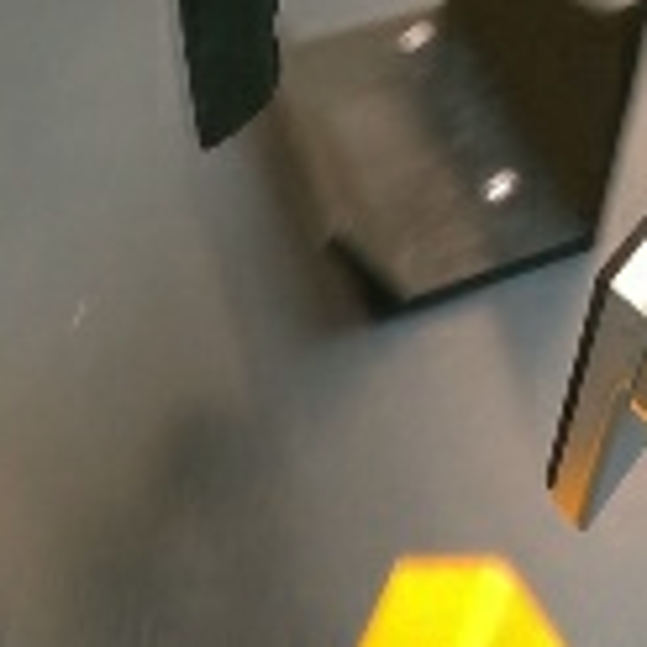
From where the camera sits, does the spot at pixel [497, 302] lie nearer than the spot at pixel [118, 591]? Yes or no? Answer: no
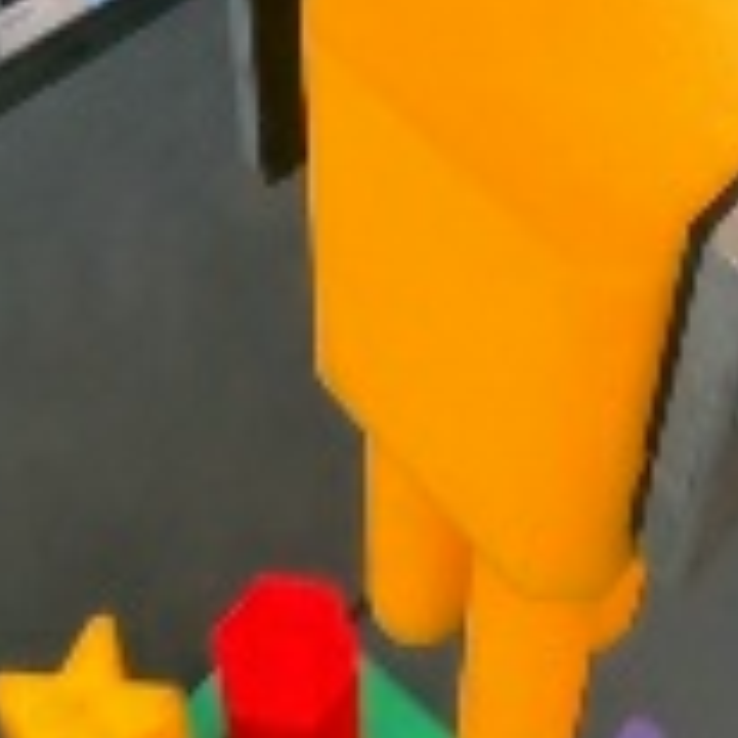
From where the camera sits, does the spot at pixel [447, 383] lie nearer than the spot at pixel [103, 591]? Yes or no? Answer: yes
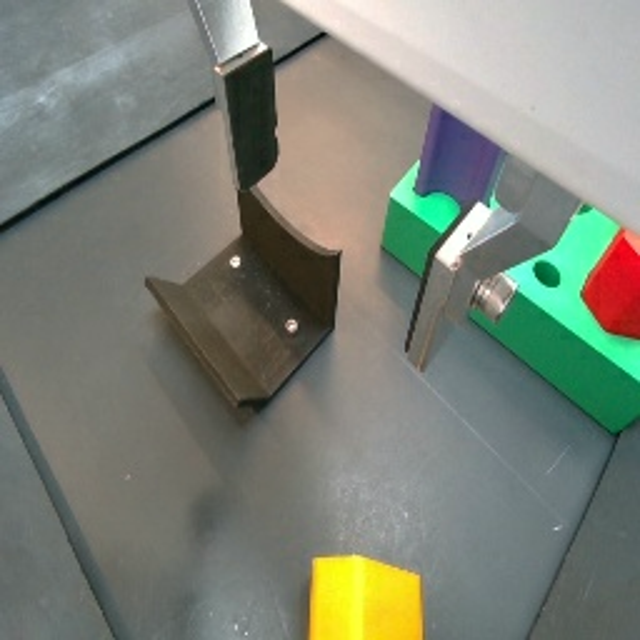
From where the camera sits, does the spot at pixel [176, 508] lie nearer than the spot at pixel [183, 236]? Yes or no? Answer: yes
